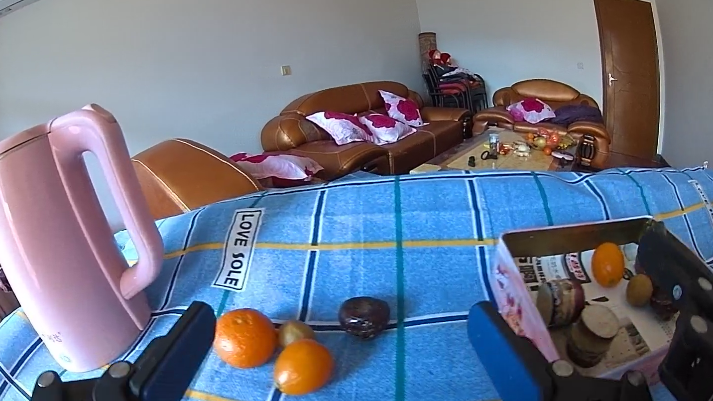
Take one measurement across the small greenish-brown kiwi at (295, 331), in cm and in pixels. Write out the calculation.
Physical span ≈ 2.3 cm
Edge pixels: (278, 337), (310, 327)
Span in the image = √((310 − 278)² + (337 − 327)²) = 34 px
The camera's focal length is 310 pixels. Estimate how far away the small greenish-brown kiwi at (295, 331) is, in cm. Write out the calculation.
Depth = focal length × physical span ÷ span in the image = 310 × 2.3 ÷ 34 = 21.0 cm
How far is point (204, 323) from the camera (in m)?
0.095
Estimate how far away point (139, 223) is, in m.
0.204
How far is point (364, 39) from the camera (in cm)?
303.5
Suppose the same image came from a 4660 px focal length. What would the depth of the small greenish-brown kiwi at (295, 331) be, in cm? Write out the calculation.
Depth = focal length × physical span ÷ span in the image = 4660 × 2.3 ÷ 34 = 315.2 cm
